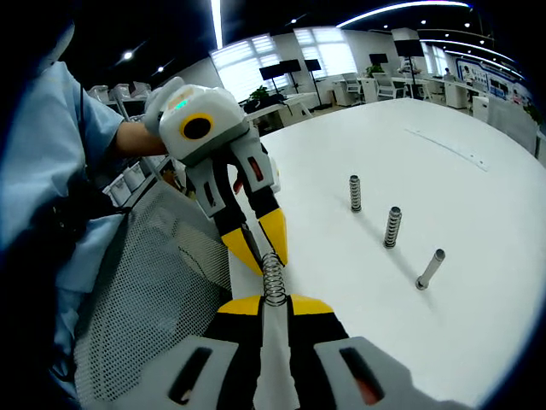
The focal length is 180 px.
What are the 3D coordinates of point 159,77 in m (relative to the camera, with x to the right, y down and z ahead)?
(-2.938, -3.354, 2.821)

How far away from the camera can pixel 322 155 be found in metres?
0.44

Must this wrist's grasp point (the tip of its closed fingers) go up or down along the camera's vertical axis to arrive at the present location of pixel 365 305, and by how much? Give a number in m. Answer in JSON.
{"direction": "down", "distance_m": 0.039}

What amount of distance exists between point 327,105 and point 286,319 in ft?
16.61

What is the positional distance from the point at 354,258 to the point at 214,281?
8.66 inches

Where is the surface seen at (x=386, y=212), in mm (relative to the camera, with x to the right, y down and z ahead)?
(167, 1, 240)

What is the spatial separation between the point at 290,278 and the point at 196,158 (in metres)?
0.18

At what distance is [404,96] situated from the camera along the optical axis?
7.341ft

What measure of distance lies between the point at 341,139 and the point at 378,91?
340.9cm

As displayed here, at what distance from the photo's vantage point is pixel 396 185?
0.27 m

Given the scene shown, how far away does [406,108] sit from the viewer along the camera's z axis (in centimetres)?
58.5

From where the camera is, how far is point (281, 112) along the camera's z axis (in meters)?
2.52

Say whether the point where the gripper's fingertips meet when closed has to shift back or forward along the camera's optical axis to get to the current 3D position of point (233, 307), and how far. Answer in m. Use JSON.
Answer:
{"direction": "back", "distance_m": 0.040}

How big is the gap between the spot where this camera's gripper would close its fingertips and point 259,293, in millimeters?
102

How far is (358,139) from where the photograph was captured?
45.3 cm

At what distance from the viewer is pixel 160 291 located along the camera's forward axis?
0.18 m

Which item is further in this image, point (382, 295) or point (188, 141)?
point (382, 295)

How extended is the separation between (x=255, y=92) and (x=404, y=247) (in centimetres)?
317.1

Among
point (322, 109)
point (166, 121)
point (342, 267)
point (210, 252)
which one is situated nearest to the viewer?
point (166, 121)

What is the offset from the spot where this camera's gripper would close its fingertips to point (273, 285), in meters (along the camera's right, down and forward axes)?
(-0.006, -0.006, 0.002)

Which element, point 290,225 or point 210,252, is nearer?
point 290,225

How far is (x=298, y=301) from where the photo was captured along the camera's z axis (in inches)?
3.87

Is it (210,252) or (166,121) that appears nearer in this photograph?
(166,121)

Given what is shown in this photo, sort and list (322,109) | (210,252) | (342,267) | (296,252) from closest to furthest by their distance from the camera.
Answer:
1. (342,267)
2. (296,252)
3. (210,252)
4. (322,109)

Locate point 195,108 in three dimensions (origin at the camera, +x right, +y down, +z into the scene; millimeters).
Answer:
(-62, -79, 111)

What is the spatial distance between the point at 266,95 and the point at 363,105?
2.29m

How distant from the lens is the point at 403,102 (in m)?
0.69
